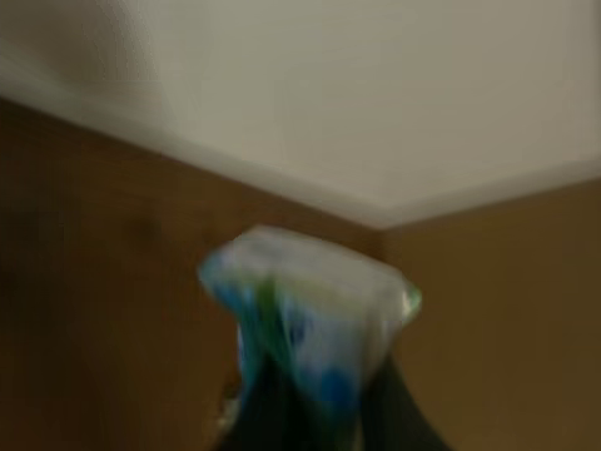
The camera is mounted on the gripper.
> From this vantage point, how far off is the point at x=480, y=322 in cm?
59.0 cm
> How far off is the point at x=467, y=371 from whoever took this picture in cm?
58.2 cm
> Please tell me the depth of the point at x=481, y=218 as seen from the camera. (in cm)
62.5 cm
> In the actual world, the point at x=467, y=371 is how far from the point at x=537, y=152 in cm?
32.5 cm
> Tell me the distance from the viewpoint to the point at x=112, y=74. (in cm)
33.3 cm
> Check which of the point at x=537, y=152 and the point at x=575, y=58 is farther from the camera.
the point at x=537, y=152
